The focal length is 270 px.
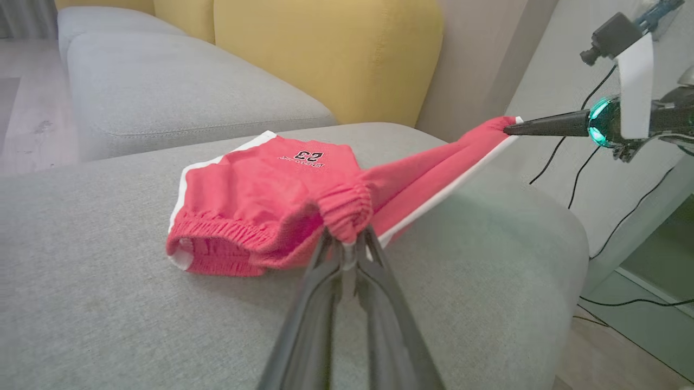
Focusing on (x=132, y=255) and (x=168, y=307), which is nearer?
(x=168, y=307)

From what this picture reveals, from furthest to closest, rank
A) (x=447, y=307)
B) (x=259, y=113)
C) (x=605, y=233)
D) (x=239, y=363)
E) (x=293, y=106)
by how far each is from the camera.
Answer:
1. (x=605, y=233)
2. (x=293, y=106)
3. (x=259, y=113)
4. (x=447, y=307)
5. (x=239, y=363)

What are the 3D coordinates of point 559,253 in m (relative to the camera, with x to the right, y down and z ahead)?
(0.290, 0.063, 0.356)

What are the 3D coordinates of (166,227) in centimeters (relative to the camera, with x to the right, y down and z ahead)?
(-15.8, 1.8, 22.8)

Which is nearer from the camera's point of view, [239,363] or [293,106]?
[239,363]

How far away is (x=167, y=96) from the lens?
0.54 metres

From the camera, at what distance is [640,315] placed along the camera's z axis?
844mm

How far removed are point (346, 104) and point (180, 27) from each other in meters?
1.51

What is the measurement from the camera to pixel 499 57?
742mm

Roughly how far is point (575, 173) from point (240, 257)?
106.6cm

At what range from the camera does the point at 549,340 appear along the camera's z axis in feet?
0.80

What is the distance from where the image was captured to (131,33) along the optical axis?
3.271 ft

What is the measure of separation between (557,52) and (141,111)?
1.19 metres

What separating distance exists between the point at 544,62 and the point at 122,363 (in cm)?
123.8

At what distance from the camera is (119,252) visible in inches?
7.90

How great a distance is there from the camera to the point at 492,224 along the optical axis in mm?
360

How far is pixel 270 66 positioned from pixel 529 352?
1.12 m

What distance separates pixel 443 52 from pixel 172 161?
866 mm

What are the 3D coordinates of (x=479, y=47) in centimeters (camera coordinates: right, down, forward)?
(39.1, -47.5, 76.9)

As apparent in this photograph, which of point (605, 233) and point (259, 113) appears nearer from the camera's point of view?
point (259, 113)

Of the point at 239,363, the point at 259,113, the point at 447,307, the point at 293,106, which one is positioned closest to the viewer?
the point at 239,363

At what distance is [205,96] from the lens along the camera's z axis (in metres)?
0.58

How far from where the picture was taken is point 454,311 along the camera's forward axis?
0.769 ft
